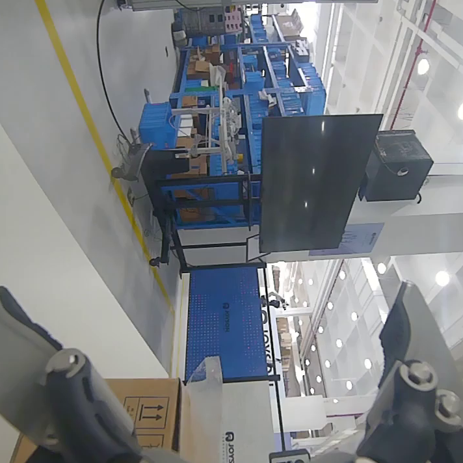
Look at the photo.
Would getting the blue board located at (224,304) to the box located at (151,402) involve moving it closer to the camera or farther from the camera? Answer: Closer.
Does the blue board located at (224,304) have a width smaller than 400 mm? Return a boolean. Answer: False
